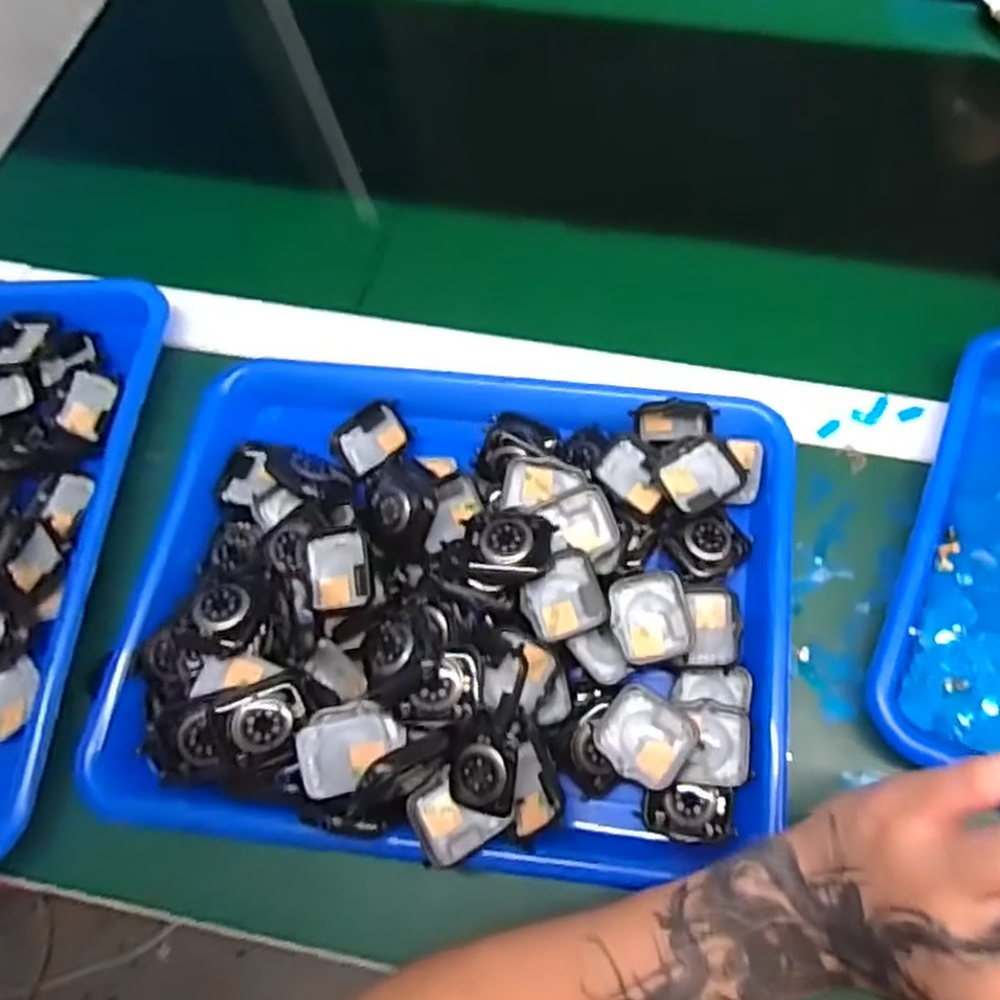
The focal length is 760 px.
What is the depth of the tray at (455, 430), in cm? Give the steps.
Edges: (84, 718), (789, 718)
Actual size ≈ 35.9 cm
Size in pixels = 789 − 84 = 705 px
Depth = focal length × actual size / size in pixels = 760 × 35.9 / 705 = 38.7 cm
